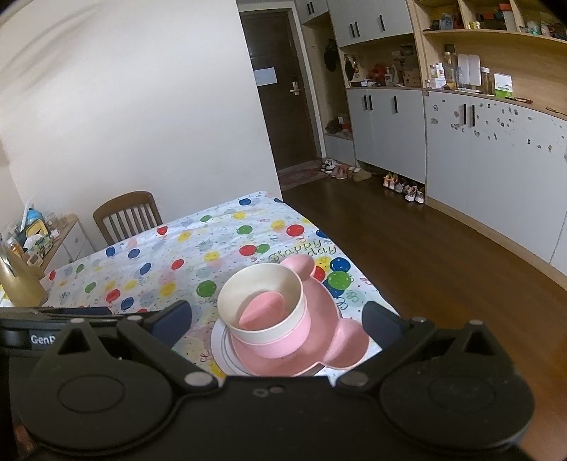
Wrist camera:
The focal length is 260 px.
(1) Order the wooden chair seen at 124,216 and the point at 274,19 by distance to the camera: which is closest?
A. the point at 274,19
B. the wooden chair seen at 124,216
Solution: B
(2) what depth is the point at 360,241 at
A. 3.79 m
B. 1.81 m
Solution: B
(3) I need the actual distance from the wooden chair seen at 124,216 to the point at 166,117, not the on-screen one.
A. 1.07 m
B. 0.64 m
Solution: B
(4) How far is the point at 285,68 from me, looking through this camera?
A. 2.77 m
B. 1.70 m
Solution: A
